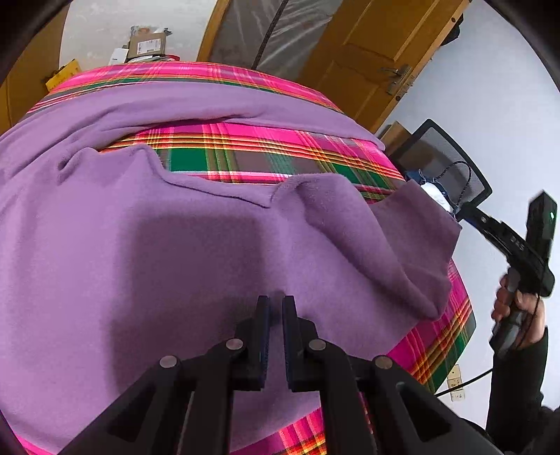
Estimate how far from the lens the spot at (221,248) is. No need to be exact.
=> around 14 centimetres
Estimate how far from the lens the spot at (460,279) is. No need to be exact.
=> around 27 centimetres
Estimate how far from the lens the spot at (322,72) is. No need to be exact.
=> around 109 centimetres
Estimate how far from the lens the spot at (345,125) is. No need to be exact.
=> around 38 centimetres
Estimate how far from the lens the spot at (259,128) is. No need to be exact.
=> around 25 centimetres
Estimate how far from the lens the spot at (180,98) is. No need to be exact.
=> around 22 centimetres
